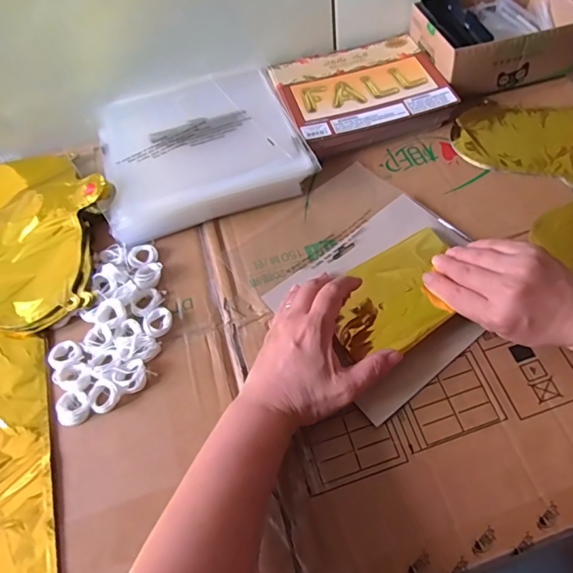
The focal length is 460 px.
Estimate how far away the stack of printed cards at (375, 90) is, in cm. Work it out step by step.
Edge pixels: (290, 116), (439, 72)
Actual span ≈ 19.5 cm
Span in pixels = sqrt((439 - 290)^2 + (116 - 72)^2) = 155 px
Depth = focal length * actual span / span in pixels = 460 * 19.5 / 155 = 57.9 cm
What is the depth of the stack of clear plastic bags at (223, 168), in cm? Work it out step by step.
Edge pixels: (107, 219), (314, 154)
Actual span ≈ 25.5 cm
Span in pixels = sqrt((314 - 107)^2 + (219 - 154)^2) = 217 px
Depth = focal length * actual span / span in pixels = 460 * 25.5 / 217 = 54.1 cm
